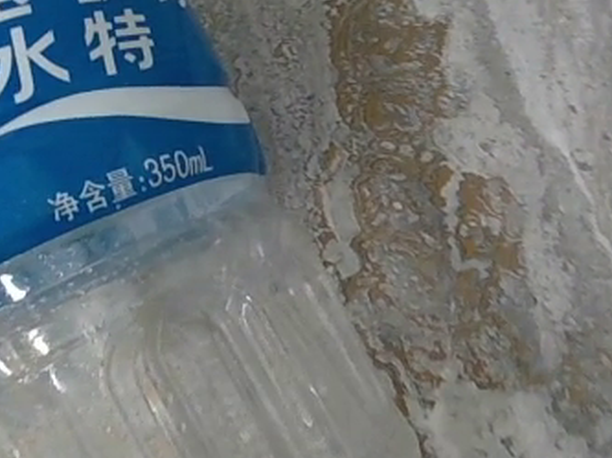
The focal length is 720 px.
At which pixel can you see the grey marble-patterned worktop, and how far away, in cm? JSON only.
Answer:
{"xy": [607, 181], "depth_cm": 16.4}

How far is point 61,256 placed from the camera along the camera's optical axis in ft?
0.333

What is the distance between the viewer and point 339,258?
0.162 m

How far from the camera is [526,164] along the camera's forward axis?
164 millimetres

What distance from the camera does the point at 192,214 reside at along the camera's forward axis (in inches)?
4.35

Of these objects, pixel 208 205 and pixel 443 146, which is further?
pixel 443 146

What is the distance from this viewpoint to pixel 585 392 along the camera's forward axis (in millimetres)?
161

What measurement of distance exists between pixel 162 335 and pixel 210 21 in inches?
3.38

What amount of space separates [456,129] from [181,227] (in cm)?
8.0

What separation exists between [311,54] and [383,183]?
34 mm

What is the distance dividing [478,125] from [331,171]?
0.035 meters

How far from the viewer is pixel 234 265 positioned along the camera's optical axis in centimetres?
11.7

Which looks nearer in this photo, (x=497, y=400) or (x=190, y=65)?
(x=190, y=65)

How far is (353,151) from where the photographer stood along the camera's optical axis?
16.4cm

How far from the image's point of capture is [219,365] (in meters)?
0.111

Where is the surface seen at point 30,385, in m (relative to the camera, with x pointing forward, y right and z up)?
(0.103, -0.040, -0.023)

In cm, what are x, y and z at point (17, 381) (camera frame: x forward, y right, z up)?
(10.3, -4.2, -2.2)
